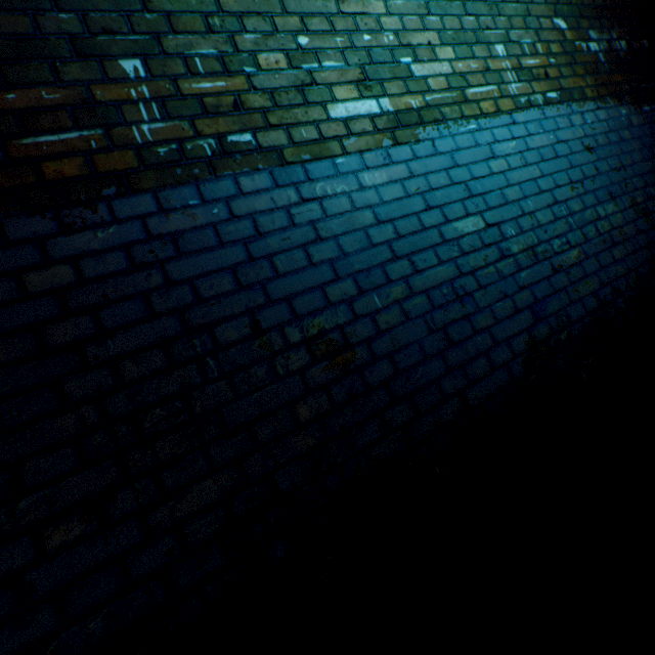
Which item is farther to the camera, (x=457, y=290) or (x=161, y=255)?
(x=457, y=290)

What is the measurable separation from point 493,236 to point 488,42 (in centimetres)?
138

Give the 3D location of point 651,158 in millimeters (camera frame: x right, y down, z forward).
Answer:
(2426, -1269, 2453)

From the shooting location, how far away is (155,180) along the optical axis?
123cm

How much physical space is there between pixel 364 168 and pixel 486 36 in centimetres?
146

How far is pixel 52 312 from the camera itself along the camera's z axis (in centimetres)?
104

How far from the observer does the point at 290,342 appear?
49.5 inches

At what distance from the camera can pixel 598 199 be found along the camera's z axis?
6.95 ft

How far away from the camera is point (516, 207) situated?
185cm

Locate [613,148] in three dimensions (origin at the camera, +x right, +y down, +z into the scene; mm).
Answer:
(2022, -1262, 2314)

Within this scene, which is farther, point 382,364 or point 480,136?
point 480,136

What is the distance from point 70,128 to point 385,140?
1321mm

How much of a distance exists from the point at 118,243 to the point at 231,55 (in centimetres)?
100

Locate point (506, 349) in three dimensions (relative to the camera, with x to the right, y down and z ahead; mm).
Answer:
(862, 106, 1580)

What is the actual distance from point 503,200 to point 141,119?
179 cm

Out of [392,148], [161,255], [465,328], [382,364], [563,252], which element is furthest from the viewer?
[563,252]

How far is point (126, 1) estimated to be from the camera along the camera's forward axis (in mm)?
1311

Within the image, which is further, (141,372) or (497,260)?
(497,260)

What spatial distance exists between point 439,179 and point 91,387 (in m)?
1.77

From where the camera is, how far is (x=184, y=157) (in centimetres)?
129

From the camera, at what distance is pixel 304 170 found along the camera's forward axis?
4.78 ft

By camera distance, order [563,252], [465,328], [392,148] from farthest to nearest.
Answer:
[563,252]
[392,148]
[465,328]

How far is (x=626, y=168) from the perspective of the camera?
231 centimetres
